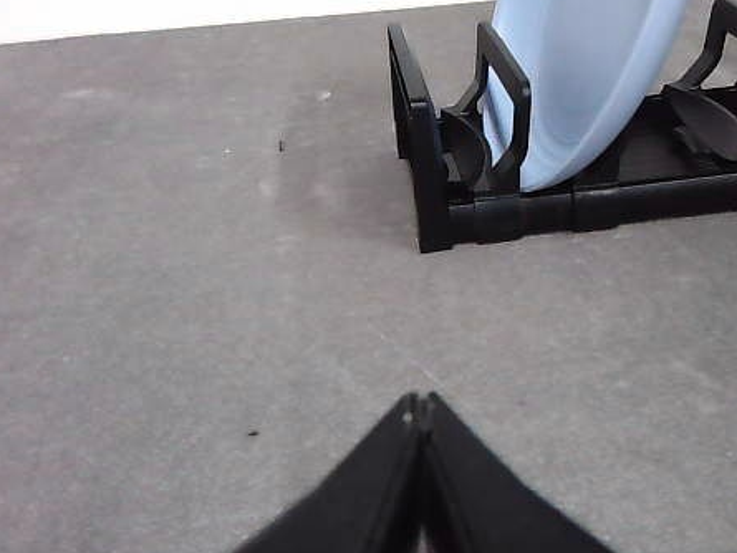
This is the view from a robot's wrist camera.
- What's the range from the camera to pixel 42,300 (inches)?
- 14.3 inches
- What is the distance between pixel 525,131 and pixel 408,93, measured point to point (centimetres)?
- 5.8 centimetres
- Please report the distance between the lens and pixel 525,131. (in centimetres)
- 34.8 centimetres
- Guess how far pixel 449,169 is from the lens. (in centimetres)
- 40.7 centimetres
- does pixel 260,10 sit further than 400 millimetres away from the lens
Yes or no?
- Yes
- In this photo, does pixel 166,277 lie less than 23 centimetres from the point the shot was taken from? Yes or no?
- No
